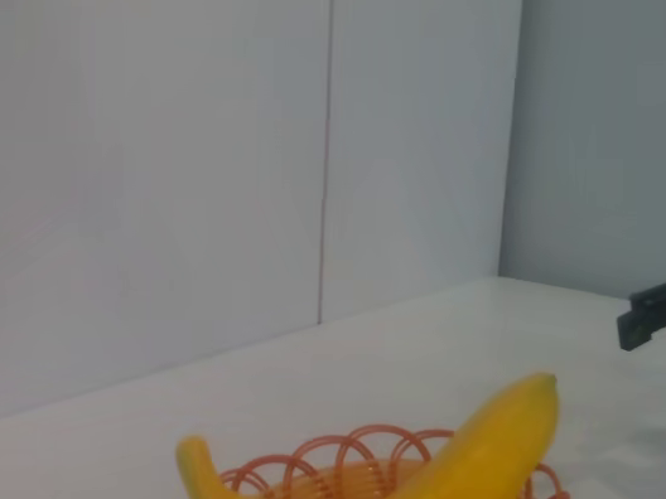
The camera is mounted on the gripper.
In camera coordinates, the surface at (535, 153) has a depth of 98 centimetres.
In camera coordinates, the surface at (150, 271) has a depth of 59 centimetres.
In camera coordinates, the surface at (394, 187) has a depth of 81 centimetres.
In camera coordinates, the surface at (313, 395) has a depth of 58 centimetres.
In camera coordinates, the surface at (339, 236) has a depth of 76 centimetres.
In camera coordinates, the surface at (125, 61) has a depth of 54 centimetres.
